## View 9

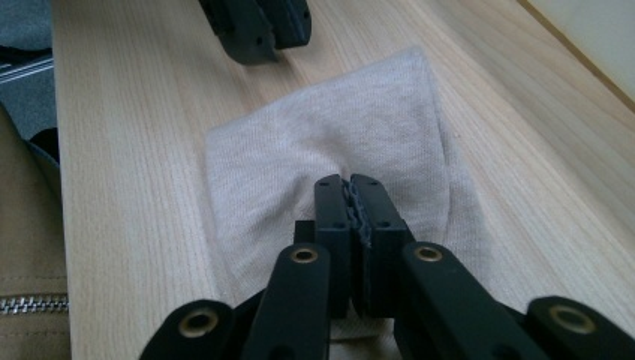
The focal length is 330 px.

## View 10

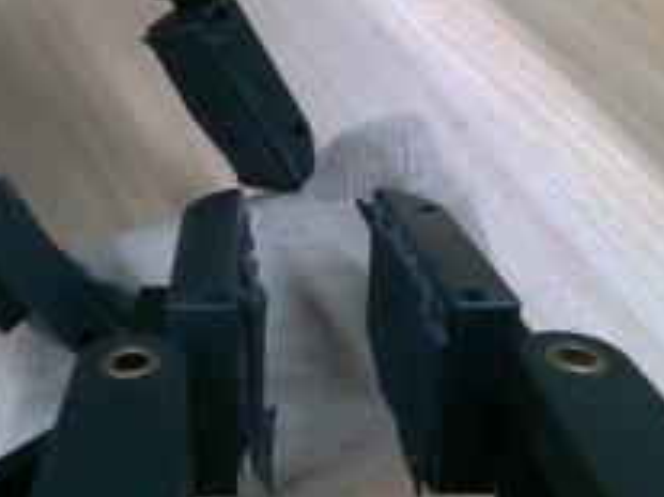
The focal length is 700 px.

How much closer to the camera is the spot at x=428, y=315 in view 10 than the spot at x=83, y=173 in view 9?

6.1 cm

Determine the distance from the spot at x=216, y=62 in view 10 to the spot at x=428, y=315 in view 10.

6.9 cm

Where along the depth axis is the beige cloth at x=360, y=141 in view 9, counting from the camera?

10.0 cm

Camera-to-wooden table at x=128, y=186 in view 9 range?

13.3 cm

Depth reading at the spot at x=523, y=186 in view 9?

12.4 cm

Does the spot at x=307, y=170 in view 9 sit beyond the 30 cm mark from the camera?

No

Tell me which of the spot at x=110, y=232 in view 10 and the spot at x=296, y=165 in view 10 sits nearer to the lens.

The spot at x=296, y=165 in view 10

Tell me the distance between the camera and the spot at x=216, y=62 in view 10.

12.2 cm

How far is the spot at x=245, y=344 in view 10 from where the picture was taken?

7.4 cm

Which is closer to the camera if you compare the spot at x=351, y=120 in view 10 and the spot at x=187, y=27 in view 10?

The spot at x=187, y=27 in view 10

